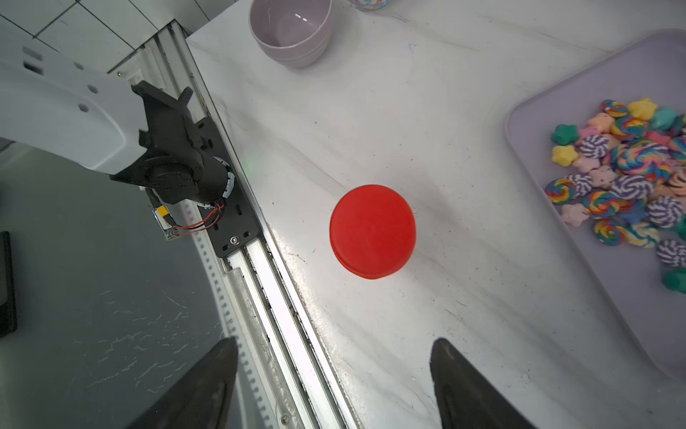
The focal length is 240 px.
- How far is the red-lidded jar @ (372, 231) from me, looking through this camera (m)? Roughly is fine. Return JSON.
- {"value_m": 0.18}
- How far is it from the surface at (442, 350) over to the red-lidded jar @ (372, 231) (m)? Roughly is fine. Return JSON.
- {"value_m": 0.10}
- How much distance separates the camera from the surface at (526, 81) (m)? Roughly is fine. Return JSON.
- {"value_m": 0.30}
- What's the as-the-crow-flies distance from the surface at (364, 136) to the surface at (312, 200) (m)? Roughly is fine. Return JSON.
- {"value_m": 0.11}
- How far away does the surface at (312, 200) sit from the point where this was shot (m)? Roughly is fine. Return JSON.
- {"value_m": 0.33}
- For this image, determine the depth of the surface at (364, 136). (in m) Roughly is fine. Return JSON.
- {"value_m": 0.33}
